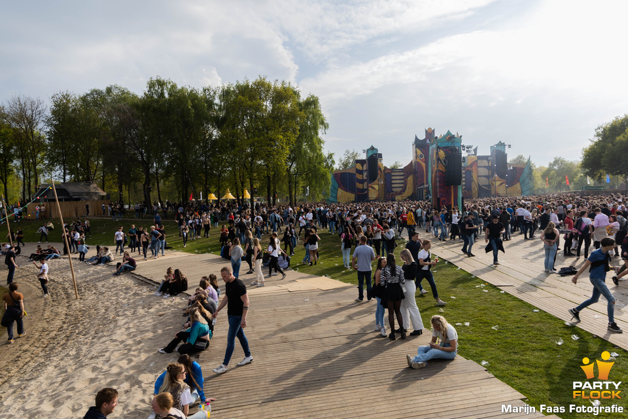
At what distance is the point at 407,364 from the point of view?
595 cm

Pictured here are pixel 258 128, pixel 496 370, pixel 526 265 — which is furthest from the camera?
pixel 258 128

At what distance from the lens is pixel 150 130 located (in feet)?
112

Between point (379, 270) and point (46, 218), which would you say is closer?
point (379, 270)

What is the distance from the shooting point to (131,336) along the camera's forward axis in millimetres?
8781

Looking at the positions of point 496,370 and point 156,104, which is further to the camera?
point 156,104

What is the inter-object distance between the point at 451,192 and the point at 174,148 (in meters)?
25.5

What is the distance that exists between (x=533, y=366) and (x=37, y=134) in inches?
2016

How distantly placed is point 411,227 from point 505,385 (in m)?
13.8

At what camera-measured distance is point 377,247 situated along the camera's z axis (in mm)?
14633

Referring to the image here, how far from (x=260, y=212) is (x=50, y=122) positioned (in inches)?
1151

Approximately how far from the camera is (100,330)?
32.7ft

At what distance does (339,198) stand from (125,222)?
3231 cm

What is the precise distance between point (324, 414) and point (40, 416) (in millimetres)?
4688

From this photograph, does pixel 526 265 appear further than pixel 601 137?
No

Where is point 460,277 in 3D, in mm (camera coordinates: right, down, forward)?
(4665, 2160, 11602)

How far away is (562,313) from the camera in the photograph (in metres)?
7.89

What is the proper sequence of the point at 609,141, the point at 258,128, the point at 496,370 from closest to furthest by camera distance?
the point at 496,370, the point at 258,128, the point at 609,141

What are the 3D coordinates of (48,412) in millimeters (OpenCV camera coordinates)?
(-4308, 3291, 5891)

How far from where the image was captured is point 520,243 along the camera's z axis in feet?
57.2

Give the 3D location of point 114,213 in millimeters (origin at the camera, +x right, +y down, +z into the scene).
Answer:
(-19757, 422, 36062)

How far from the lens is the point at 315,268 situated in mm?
14273

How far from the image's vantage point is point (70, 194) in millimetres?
37469
